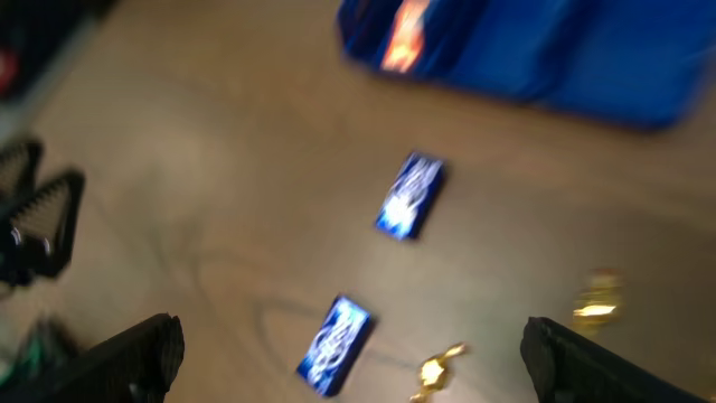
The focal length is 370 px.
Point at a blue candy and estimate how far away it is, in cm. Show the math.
Location: (411, 196)
Edge pixels: (391, 236), (432, 156)
Apparent size = √((432 − 391)² + (236 − 156)²) = 90 px
Actual size ≈ 8.1 cm
Distance = focal length × actual size / apparent size = 370 × 8.1 / 90 = 33.3 cm
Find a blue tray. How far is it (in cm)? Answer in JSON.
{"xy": [559, 50], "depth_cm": 30.6}
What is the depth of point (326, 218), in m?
0.38
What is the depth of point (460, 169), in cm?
34.0
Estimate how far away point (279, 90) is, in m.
0.47
